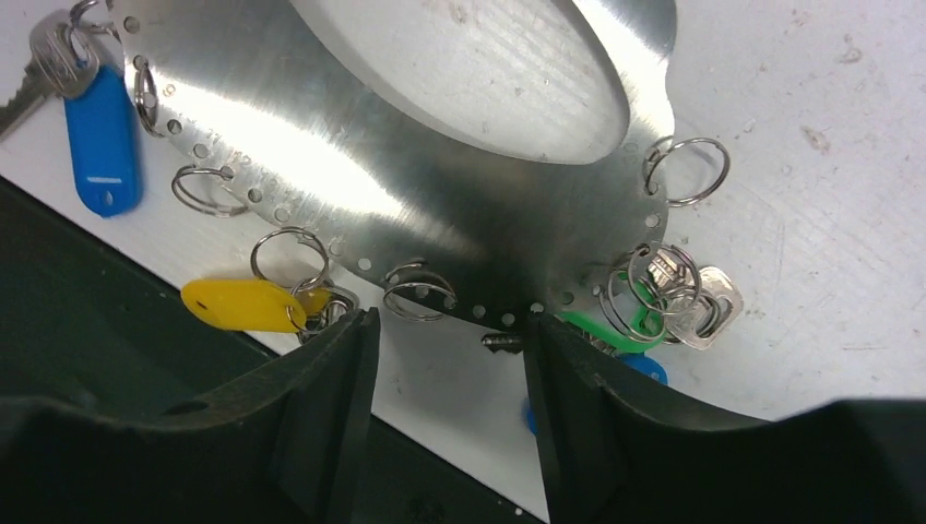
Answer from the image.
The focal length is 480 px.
From the viewpoint of this photo, the yellow tag seen at column 236, row 305 is 157 millimetres away.
Taking depth into account, the blue-tagged key seen at column 97, row 111 and the yellow tag seen at column 236, row 305 are 75 millimetres apart.
The camera sees the blue-tagged key seen at column 97, row 111 at a depth of 150 millimetres.
Lengthwise, the blue-tagged key seen at column 97, row 111 comes in at around 43 millimetres.
